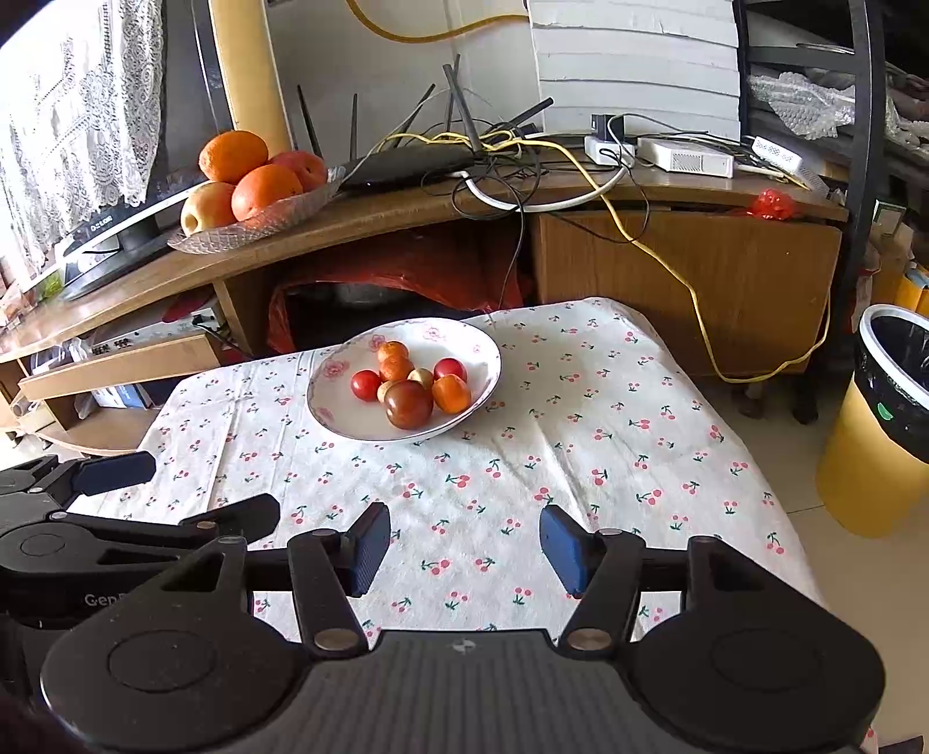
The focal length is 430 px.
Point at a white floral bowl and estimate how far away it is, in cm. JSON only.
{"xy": [430, 339], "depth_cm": 44.2}
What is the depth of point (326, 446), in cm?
36.6
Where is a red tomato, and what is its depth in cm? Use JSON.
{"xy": [366, 380], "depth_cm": 38.7}
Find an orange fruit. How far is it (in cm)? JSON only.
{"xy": [230, 155], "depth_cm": 39.4}
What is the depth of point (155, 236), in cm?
67.4
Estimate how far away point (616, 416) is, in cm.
34.6
